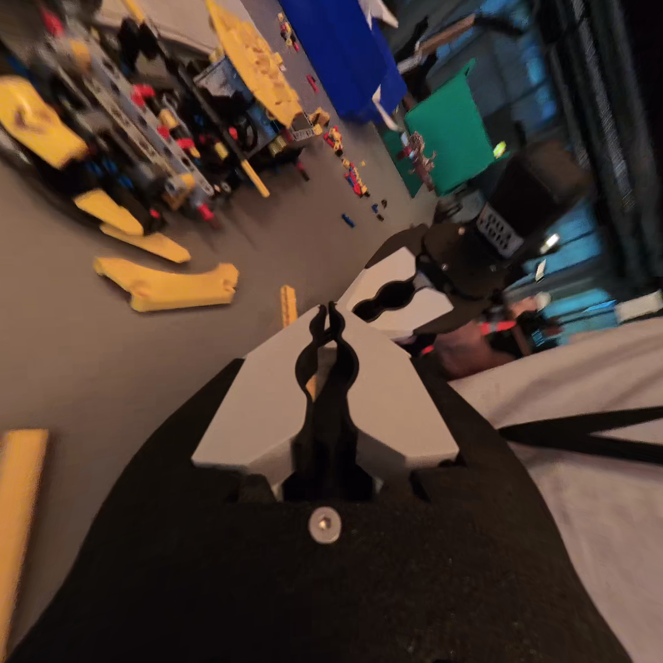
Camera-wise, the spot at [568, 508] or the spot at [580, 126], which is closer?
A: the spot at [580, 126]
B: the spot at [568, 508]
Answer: B: the spot at [568, 508]
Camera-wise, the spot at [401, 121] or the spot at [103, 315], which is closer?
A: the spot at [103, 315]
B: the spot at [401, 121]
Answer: A: the spot at [103, 315]
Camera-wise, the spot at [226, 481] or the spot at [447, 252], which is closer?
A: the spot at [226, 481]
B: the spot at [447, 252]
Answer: A: the spot at [226, 481]
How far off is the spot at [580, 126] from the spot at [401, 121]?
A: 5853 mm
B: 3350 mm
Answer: A: 5853 mm
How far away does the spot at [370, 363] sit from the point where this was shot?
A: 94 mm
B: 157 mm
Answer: A: 94 mm
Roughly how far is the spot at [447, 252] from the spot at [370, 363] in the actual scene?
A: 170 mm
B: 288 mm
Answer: A: 170 mm
